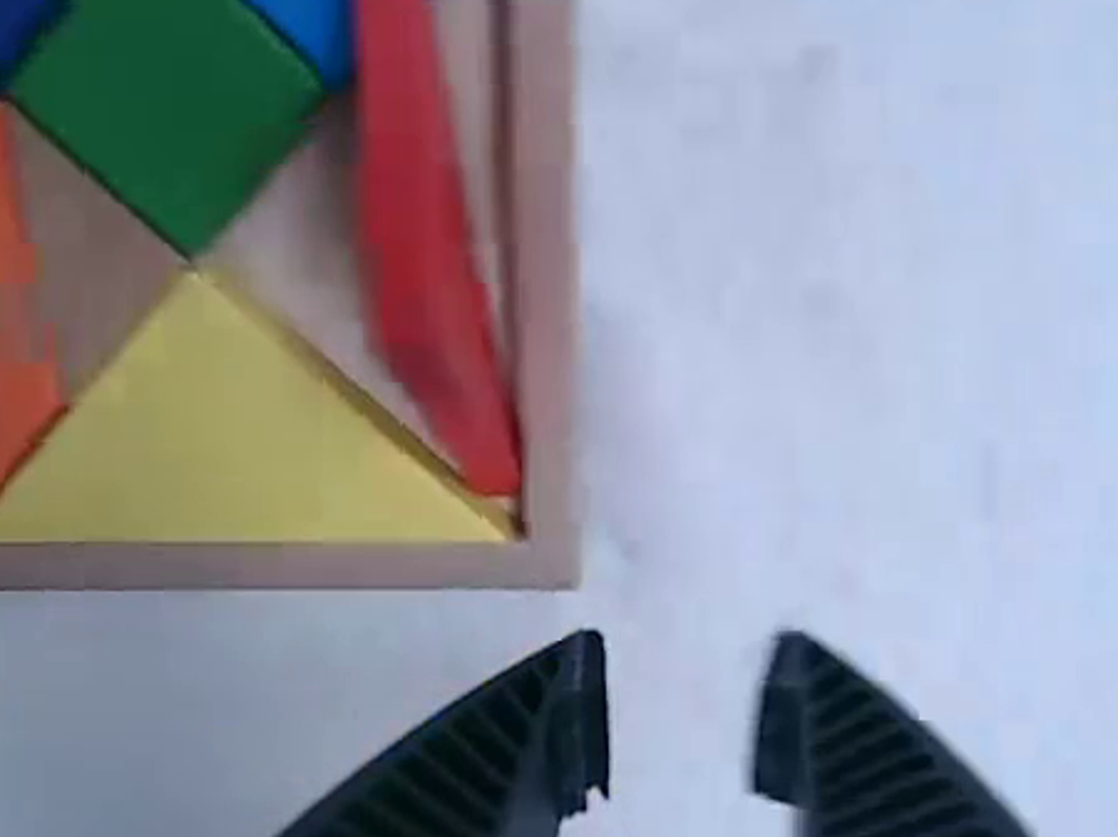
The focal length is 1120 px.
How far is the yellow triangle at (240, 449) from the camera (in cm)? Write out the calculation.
Real size ≈ 4.4 cm
Opposite edges: (240, 541), (242, 293)
Size in the image = √((242 - 240)² + (541 - 293)²) = 248 px
Depth = focal length × real size / size in the image = 1120 × 4.4 / 248 = 19.9 cm
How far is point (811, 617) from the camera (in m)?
0.207
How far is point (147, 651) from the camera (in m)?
0.218
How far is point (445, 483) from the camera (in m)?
0.193
